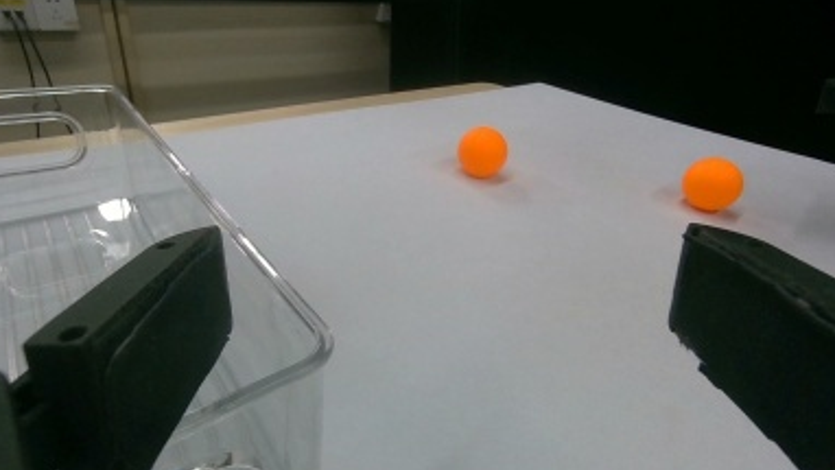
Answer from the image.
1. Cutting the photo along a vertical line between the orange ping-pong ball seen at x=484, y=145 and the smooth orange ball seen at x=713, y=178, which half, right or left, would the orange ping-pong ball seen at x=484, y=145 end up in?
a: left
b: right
a
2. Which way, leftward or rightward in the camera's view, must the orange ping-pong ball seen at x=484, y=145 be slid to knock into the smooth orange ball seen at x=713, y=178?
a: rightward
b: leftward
a
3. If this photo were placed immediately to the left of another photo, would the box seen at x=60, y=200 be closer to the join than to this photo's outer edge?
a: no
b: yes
a
